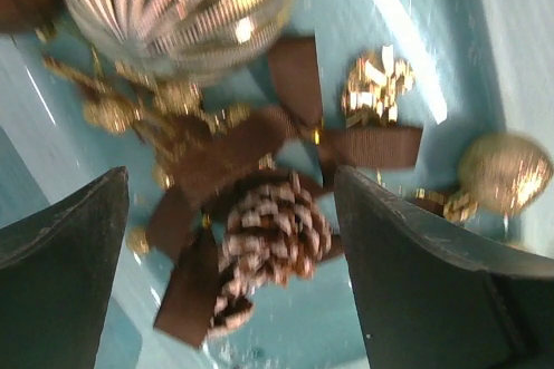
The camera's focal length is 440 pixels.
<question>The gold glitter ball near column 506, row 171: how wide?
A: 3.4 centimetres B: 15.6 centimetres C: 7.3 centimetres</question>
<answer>A</answer>
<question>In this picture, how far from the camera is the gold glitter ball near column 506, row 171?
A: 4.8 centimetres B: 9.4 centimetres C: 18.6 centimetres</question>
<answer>C</answer>
